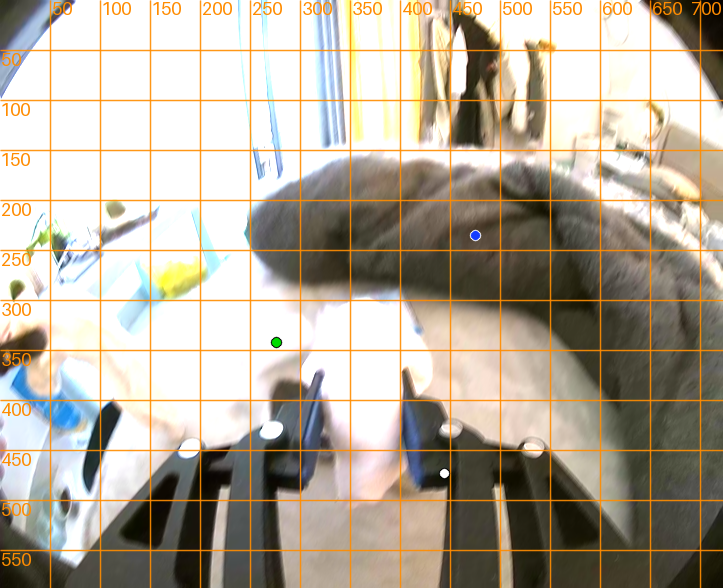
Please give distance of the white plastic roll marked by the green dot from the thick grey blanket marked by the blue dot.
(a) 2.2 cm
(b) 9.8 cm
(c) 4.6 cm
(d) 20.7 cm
d
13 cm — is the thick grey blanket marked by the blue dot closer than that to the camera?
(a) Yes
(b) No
b
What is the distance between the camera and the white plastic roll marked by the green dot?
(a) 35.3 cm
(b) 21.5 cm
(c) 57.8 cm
b
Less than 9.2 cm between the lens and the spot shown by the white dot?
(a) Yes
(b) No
a
